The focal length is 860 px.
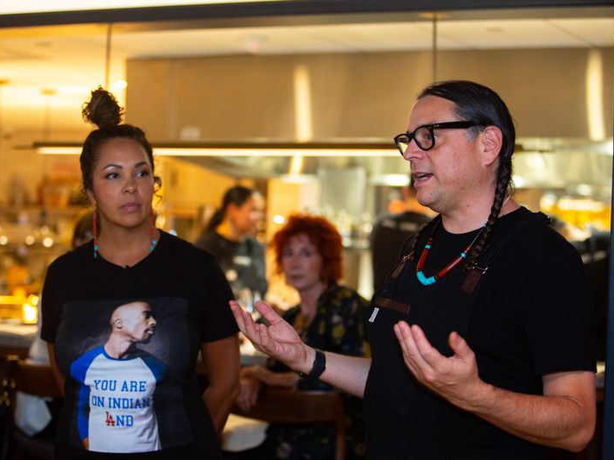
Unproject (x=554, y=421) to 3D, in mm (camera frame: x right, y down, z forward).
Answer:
(420, 325, 1466)

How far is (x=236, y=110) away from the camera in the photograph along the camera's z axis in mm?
6239

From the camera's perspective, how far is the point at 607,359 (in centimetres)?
195

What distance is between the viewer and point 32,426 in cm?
331

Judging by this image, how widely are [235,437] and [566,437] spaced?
1976 mm

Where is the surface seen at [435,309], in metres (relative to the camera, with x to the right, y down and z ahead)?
(0.25, 0.15, 1.66)

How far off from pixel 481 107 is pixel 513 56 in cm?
422

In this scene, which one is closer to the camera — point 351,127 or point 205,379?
point 205,379

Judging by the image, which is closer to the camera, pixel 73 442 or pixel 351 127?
pixel 73 442

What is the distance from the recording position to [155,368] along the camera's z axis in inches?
83.2

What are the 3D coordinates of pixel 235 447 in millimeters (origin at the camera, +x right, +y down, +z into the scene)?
(-271, 823, 3270)

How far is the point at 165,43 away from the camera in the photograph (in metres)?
5.96

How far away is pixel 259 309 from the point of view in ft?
5.83

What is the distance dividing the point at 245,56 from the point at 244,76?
145 millimetres

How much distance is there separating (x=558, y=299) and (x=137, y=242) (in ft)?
3.80

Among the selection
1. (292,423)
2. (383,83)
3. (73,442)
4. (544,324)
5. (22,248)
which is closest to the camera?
(544,324)

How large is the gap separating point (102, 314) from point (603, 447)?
1.24m

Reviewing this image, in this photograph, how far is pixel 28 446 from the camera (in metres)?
3.24

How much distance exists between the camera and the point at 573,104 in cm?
564

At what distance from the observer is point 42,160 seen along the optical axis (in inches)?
417

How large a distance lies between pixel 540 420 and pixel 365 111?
182 inches

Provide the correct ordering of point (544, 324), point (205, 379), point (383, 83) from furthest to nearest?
point (383, 83), point (205, 379), point (544, 324)
